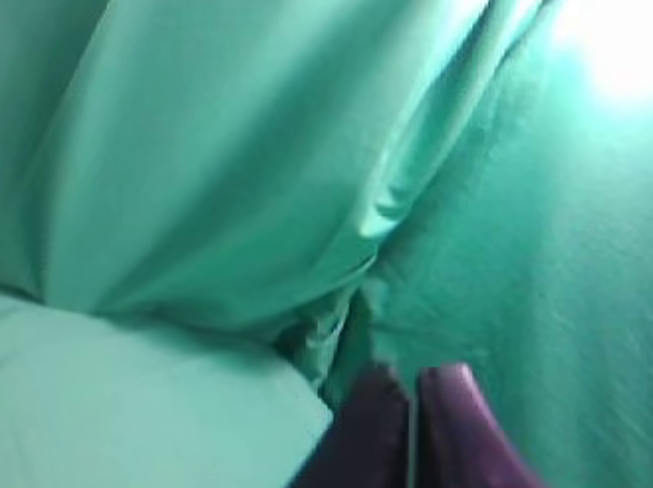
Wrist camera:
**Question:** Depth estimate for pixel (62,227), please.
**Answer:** Approximately 91.9 cm

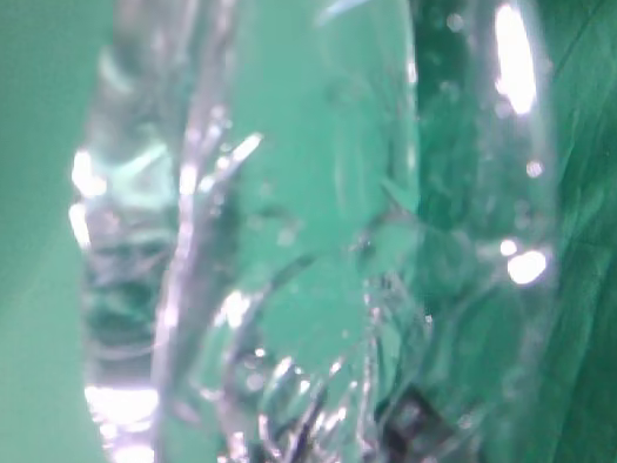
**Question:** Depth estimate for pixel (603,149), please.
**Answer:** Approximately 34.4 cm

